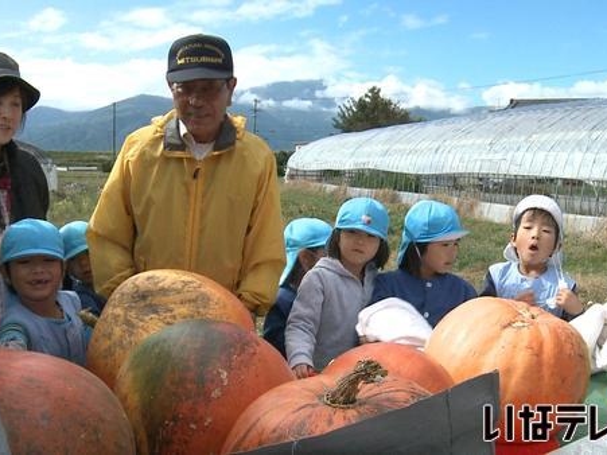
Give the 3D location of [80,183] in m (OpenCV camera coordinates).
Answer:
(-11.67, -2.28, 37.66)

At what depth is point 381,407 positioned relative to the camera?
65.7 inches

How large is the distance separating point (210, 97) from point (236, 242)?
64 centimetres

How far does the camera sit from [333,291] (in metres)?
3.59

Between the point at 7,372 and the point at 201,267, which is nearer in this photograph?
the point at 7,372

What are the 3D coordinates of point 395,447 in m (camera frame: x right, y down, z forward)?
(0.18, 0.43, 1.43)

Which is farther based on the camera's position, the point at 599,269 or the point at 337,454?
the point at 599,269

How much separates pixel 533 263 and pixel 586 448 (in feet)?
7.84

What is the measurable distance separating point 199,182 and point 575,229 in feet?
56.8

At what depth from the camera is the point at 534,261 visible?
4.06 metres

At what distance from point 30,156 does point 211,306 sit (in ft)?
6.86

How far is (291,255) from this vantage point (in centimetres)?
434

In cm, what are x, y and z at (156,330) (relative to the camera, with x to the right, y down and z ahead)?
(-45, 31, 219)

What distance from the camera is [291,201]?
2639 centimetres

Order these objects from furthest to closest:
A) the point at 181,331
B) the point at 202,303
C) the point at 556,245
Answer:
the point at 556,245 → the point at 202,303 → the point at 181,331

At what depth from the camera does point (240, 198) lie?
3138mm

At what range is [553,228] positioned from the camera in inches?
161

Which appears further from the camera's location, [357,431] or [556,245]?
[556,245]

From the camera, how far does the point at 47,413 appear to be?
156 cm

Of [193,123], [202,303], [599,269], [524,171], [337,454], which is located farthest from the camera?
[524,171]

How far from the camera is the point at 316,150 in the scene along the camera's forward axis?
147 feet

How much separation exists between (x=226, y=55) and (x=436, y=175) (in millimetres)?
26364

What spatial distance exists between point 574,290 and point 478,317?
1868 millimetres
